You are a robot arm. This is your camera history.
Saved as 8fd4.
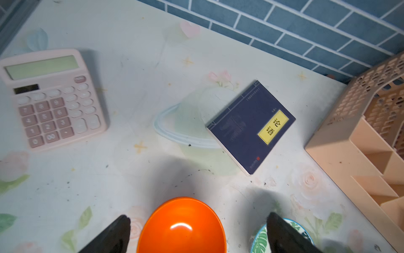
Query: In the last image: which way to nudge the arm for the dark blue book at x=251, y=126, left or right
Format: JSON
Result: {"answer": "right"}
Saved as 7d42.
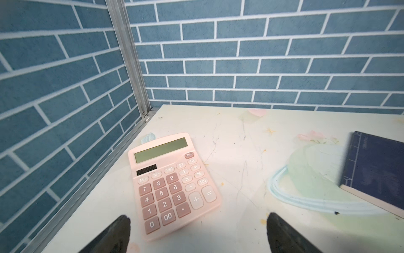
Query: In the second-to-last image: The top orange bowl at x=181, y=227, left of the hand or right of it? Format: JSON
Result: {"answer": "left"}
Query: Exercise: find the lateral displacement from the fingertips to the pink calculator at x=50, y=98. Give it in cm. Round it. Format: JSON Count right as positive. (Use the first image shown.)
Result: {"right_cm": -25}
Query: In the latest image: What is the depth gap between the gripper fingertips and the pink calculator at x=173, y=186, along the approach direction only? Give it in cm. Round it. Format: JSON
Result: {"answer_cm": 9}
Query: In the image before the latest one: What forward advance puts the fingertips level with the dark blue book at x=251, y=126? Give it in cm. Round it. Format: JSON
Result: {"answer_cm": 22}
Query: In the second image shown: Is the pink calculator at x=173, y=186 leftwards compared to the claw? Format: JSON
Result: {"answer": true}
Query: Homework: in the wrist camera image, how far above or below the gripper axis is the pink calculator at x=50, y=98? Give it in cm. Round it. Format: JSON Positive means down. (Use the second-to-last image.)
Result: {"down_cm": -3}
